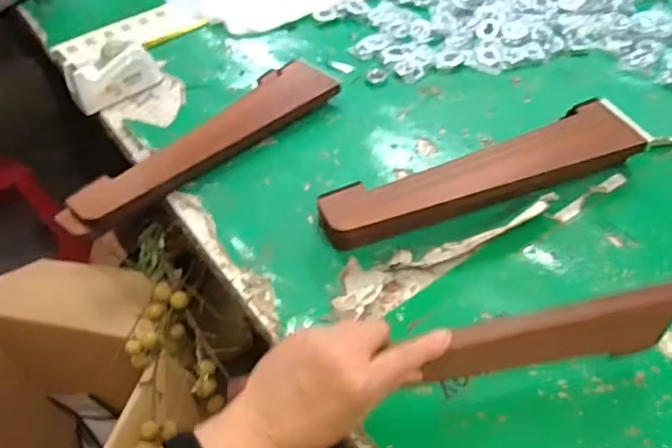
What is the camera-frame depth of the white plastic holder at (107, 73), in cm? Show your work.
Edge pixels: (71, 95), (150, 54)
Physical span across the line of sight ≈ 12.1 cm
Span in pixels = √((150 - 71)² + (95 - 54)²) = 89 px
Focal length ≈ 570 px
Distance from the camera = focal length · physical span / span in pixels = 570 · 12.1 / 89 = 77.5 cm
